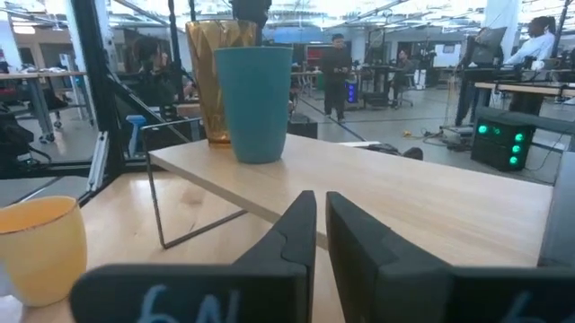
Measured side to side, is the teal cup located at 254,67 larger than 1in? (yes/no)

yes

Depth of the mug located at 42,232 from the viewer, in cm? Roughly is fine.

28cm

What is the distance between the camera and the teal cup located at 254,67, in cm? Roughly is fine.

29cm

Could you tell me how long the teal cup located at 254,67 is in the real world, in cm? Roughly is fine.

12cm

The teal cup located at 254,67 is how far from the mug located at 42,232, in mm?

264mm

